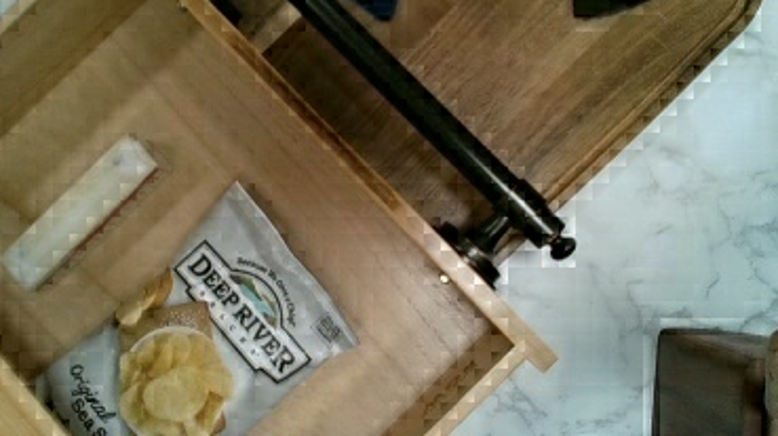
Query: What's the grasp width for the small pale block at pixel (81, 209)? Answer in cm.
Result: 3.0 cm
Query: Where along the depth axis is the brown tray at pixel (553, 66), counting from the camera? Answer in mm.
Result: 447 mm
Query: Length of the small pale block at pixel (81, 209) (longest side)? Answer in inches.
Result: 4.5 in
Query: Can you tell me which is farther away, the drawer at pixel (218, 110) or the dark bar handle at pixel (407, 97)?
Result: the drawer
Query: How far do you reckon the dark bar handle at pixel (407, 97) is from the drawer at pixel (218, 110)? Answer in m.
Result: 0.142 m
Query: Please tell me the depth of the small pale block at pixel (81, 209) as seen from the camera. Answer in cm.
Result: 41.6 cm
